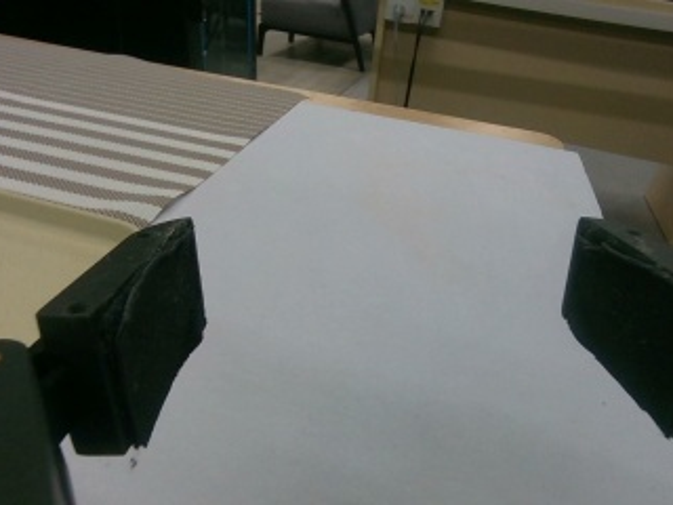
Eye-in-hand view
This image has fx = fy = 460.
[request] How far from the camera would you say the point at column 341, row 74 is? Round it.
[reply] 10 feet.
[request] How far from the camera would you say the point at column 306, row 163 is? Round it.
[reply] 1 foot.
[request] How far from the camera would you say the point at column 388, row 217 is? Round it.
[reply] 1 foot.
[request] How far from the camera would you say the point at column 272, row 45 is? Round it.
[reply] 12 feet.
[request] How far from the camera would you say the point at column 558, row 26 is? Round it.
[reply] 4 feet.
